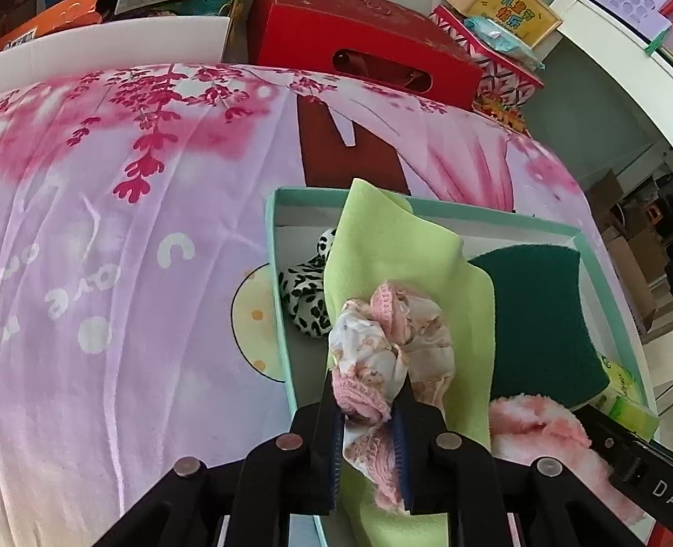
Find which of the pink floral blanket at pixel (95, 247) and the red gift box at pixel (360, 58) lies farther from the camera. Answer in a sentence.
I'd go with the red gift box.
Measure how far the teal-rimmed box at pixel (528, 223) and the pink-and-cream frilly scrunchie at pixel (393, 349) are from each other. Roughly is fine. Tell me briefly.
About 205 mm, straight-line.
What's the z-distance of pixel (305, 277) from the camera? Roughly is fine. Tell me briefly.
Somewhere near 147 mm.
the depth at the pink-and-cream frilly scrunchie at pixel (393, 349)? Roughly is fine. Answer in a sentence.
That's 102 mm.
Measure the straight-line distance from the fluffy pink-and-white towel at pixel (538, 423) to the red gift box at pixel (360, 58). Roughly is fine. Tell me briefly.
Roughly 423 mm.
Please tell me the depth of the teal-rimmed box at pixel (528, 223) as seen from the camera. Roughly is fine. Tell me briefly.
238 mm.
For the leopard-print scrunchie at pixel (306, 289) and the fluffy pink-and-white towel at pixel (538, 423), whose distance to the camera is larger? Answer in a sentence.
The leopard-print scrunchie is further.
